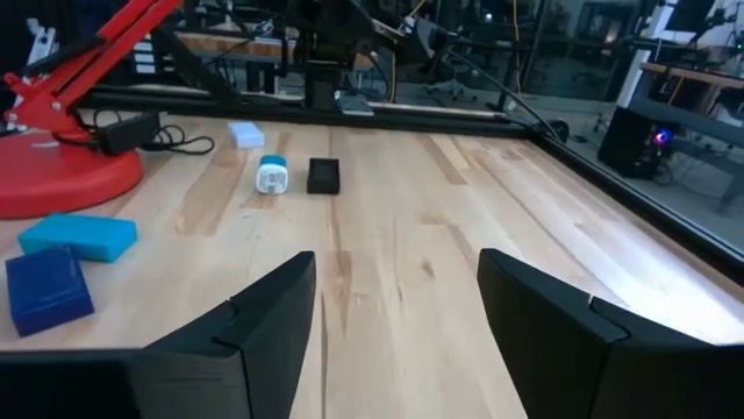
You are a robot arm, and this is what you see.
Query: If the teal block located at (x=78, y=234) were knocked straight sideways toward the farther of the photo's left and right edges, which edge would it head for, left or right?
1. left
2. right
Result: 2
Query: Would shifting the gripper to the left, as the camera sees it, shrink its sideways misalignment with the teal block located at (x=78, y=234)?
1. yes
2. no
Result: 1
